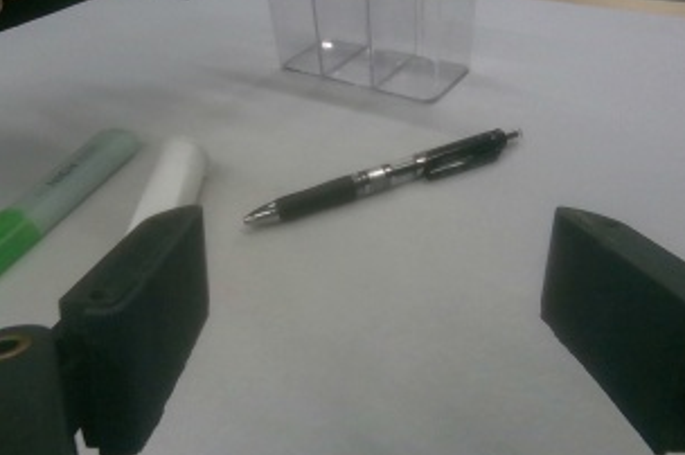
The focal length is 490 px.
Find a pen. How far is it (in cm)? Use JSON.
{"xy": [384, 181], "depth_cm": 24.0}
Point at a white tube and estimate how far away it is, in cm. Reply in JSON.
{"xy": [170, 183], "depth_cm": 22.6}
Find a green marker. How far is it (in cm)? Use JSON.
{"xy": [34, 210], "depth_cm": 23.7}
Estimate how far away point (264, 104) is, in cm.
32.3
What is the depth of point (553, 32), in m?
0.368
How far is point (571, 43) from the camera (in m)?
0.349
